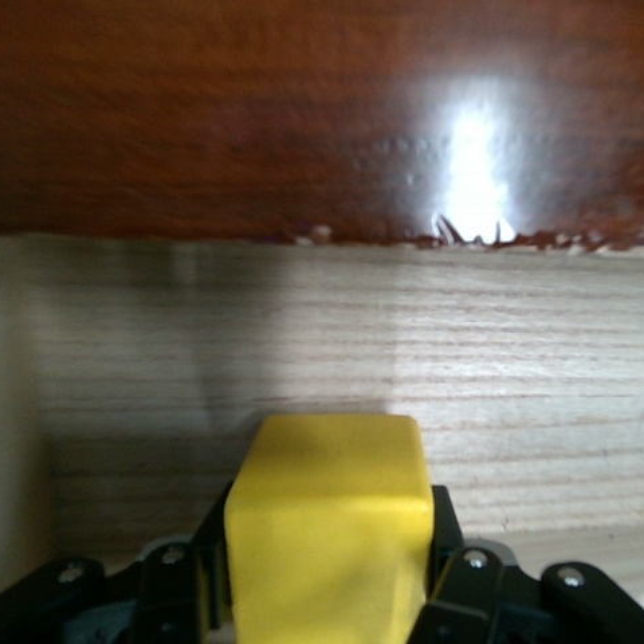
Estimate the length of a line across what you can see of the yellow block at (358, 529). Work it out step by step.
Actual span ≈ 4.7 cm
Edges: (224, 529), (432, 529)
Span in the image = 432 − 224 = 208 px
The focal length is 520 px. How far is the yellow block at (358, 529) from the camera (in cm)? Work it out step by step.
Distance from the camera = focal length × actual span / span in the image = 520 × 4.7 / 208 = 11.8 cm
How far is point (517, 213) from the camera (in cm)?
8.9
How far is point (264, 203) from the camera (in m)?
0.085
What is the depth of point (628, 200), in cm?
9.0
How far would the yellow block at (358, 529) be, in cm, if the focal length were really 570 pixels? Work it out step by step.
Distance from the camera = focal length × actual span / span in the image = 570 × 4.7 / 208 = 12.9 cm
